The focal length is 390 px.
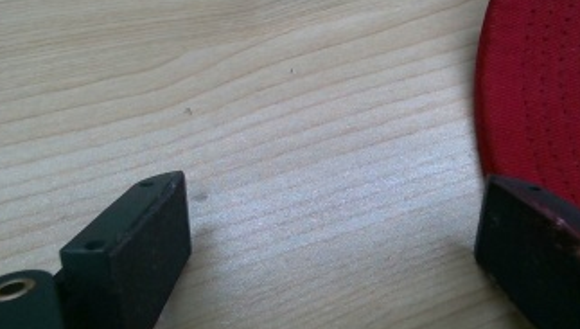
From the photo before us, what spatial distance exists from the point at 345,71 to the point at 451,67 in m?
0.048

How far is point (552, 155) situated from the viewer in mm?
142

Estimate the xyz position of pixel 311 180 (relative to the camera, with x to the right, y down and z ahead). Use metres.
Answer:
(0.008, 0.006, 0.146)

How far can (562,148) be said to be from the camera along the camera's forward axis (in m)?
0.144

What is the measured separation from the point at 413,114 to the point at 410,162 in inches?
0.89

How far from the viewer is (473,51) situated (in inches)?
6.92

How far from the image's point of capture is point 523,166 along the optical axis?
0.449 ft

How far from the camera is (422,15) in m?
0.183

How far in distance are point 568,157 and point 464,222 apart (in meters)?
0.046

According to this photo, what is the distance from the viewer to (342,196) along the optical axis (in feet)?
0.474

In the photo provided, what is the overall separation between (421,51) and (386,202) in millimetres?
75

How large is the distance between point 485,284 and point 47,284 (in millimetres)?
130

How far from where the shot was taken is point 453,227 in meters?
0.141

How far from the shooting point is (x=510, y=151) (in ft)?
0.476

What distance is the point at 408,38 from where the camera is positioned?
177 mm

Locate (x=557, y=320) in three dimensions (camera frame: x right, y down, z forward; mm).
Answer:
(56, 32, 78)

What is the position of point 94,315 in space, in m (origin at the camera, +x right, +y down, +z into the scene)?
(-0.033, 0.026, 0.065)
